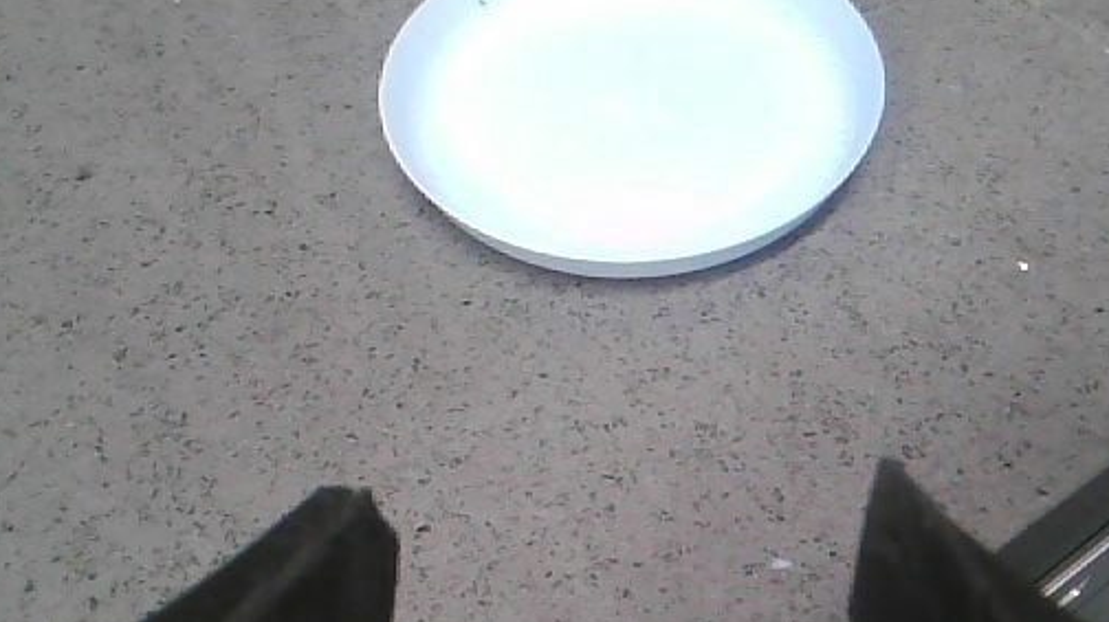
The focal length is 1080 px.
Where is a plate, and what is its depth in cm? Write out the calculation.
Pixel: (619, 100)
Edges: (379, 101), (883, 101)
Size in the image = 883 - 379 = 504 px
Real size ~ 18.1 cm
Distance = focal length * real size / size in the image = 1080 * 18.1 / 504 = 38.8 cm
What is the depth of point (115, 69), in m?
0.43
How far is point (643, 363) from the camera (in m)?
0.34
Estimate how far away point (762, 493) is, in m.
0.31
